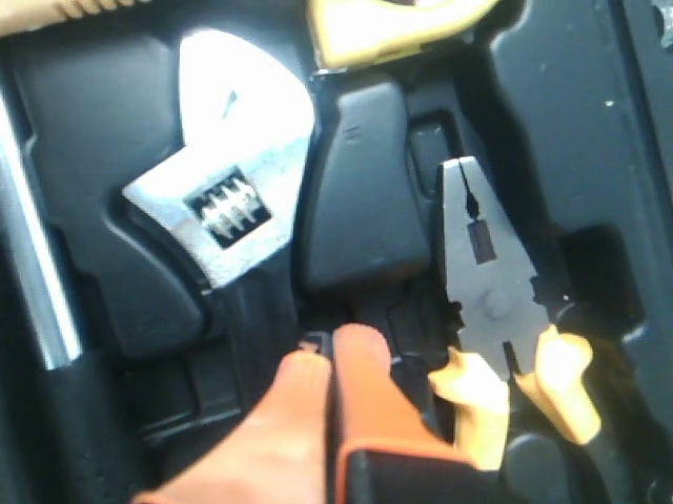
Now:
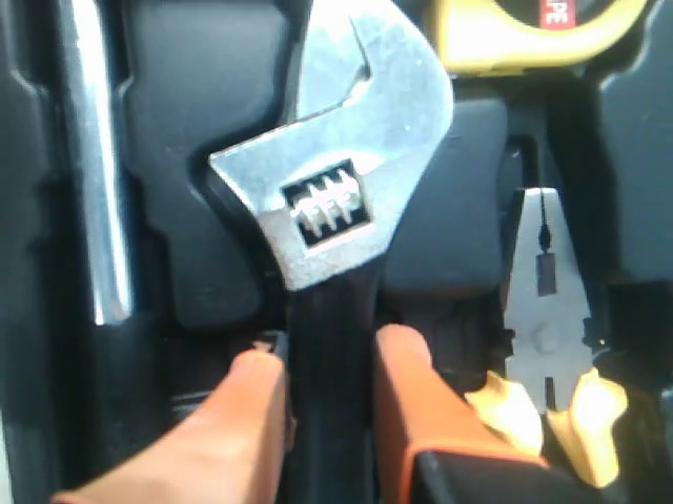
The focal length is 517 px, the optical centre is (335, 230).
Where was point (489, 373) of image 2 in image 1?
[449, 348]
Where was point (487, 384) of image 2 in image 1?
[450, 360]
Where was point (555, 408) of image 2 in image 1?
[520, 372]
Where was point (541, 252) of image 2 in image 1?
[471, 221]
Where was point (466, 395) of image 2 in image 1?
[430, 375]
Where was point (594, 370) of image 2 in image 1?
[552, 327]
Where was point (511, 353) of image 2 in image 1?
[462, 325]
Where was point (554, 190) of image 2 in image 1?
[473, 158]
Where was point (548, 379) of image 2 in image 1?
[506, 344]
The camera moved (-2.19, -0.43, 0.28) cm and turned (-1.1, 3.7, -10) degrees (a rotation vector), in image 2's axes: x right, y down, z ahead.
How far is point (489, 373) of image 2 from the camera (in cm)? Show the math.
Match in image 1: (449, 348)
Lens distortion: small
Without the rotation = (449, 348) rotated by (1.1, -3.7, 10) degrees = (393, 351)
Disparity in x = 393 − 489 = -96 px
Pixels from centre = 393 − 335 = 58 px
Depth = (focal length × move right − pixels from centre × move ahead) ÷ disparity = (517 × (-2.19) − 58 × 0.28) ÷ (-96) = (-1132.23 − 16.24) ÷ (-96) = -1148.47 ÷ (-96) = 12.0 cm
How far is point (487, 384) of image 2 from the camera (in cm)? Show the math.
Match in image 1: (450, 360)
Lens distortion: small
Without the rotation = (450, 360) rotated by (1.1, -3.7, 10) degrees = (392, 363)
Disparity in x = 392 − 487 = -95 px
Pixels from centre = 392 − 335 = 57 px
Depth = (focal length × move right − pixels from centre × move ahead) ÷ disparity = (517 × (-2.19) − 57 × 0.28) ÷ (-95) = (-1132.23 − 15.96) ÷ (-95) = -1148.19 ÷ (-95) = 12.1 cm
